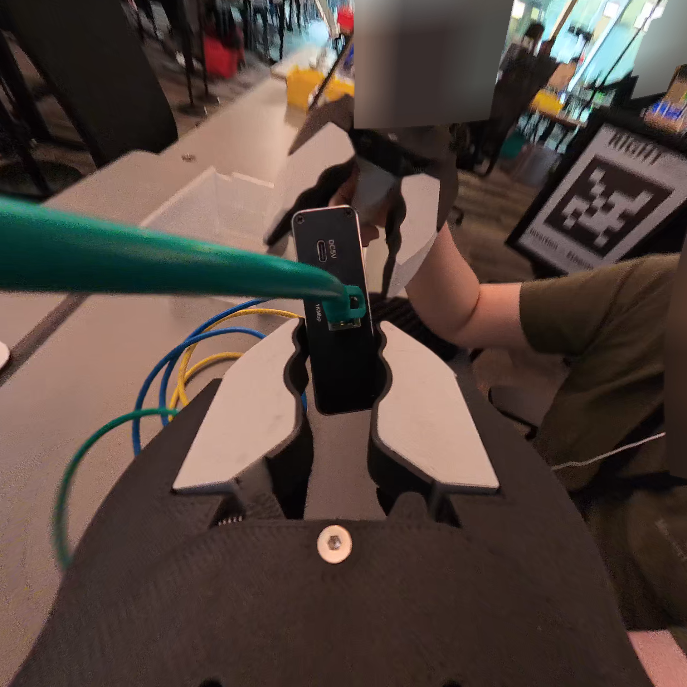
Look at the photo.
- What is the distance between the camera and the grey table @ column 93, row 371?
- approximately 331mm
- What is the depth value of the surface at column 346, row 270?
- approximately 115mm
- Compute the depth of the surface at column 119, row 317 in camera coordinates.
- approximately 384mm
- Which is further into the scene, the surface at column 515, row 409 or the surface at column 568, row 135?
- the surface at column 568, row 135
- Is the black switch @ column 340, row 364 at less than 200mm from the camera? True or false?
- true
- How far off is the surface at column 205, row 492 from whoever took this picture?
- approximately 62mm
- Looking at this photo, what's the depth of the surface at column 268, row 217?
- approximately 160mm
